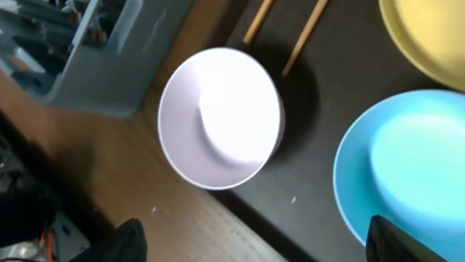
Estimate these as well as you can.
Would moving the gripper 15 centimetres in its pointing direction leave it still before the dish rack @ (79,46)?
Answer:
Yes.
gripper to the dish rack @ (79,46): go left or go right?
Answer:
Left.
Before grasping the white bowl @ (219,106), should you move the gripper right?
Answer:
No.
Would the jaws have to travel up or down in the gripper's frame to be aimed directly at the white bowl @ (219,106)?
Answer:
Down.
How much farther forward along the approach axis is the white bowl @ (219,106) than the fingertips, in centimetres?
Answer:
Approx. 23.5 centimetres.
